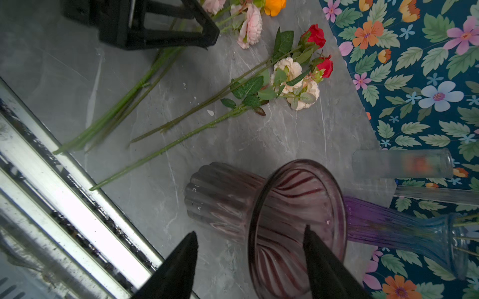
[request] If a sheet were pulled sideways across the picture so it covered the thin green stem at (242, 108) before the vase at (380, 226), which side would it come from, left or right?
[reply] left
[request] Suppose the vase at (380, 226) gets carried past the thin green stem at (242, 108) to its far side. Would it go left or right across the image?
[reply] left
